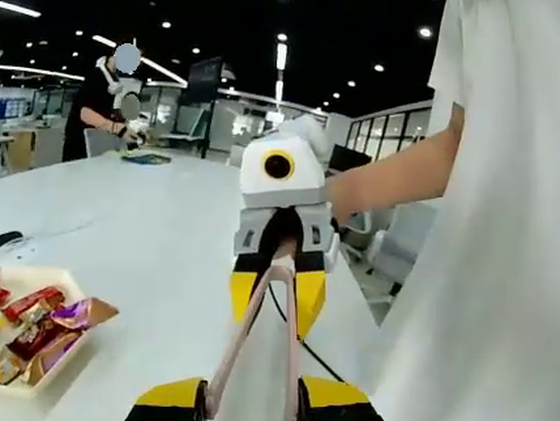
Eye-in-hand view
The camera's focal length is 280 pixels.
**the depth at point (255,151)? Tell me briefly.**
Point (255,151) has a depth from the camera of 23.0 centimeters.

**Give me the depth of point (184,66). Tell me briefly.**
The camera sees point (184,66) at a depth of 492.7 centimeters.

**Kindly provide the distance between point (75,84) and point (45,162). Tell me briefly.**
In the real scene, point (75,84) and point (45,162) are separated by 177.0 centimeters, point to point.

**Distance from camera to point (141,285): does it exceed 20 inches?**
no

